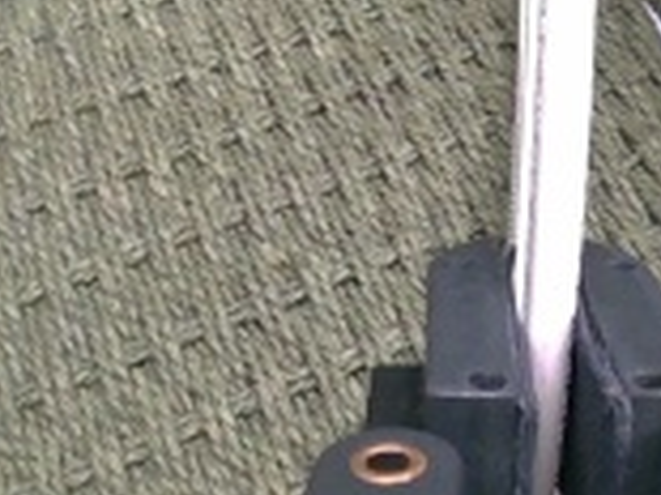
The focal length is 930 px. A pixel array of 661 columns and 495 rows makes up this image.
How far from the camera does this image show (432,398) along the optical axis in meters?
0.079

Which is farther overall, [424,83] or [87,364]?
[424,83]

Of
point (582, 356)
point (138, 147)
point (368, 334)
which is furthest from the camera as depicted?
point (138, 147)

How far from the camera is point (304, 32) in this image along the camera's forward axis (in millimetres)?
274

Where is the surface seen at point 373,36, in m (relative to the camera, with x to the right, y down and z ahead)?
(0.013, -0.062, 0.273)

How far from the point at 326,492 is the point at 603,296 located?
4.0 centimetres

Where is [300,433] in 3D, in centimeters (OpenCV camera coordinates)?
(-0.6, 4.2, 21.3)

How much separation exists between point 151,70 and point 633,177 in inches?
5.41

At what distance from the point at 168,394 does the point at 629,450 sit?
15.7 centimetres

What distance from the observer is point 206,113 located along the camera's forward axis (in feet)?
0.858

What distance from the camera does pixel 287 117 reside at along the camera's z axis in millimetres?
259

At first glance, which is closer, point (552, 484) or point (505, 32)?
point (552, 484)

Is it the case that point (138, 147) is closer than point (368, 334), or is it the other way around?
point (368, 334)

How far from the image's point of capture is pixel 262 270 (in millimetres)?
235

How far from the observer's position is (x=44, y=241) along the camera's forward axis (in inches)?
9.56

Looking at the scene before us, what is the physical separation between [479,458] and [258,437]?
0.140m

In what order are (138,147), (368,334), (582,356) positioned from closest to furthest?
(582,356) < (368,334) < (138,147)

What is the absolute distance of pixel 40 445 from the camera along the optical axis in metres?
0.214

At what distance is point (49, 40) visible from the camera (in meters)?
0.278

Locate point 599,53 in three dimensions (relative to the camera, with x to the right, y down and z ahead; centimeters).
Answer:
(8.0, -5.7, 26.8)

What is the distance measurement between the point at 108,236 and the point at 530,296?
170 mm

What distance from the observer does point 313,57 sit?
0.270 m

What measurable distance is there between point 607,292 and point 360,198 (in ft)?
0.503
